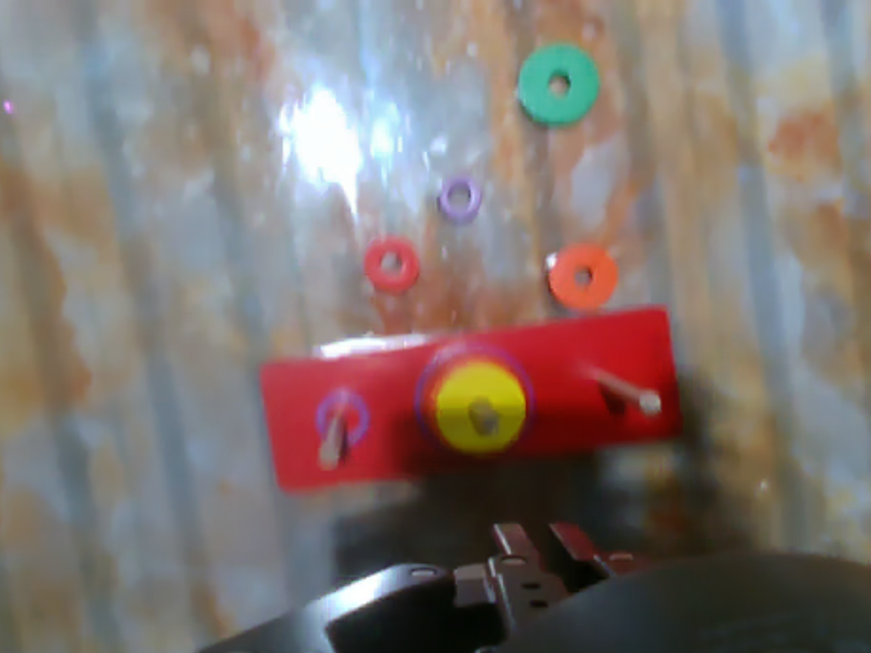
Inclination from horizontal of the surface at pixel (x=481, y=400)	8°
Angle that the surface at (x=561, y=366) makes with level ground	2°
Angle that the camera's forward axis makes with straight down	6°
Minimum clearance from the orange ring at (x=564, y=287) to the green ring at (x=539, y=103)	51 mm
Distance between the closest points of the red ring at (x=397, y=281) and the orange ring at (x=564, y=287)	59 mm
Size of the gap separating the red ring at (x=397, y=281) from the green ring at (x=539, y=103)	76 mm
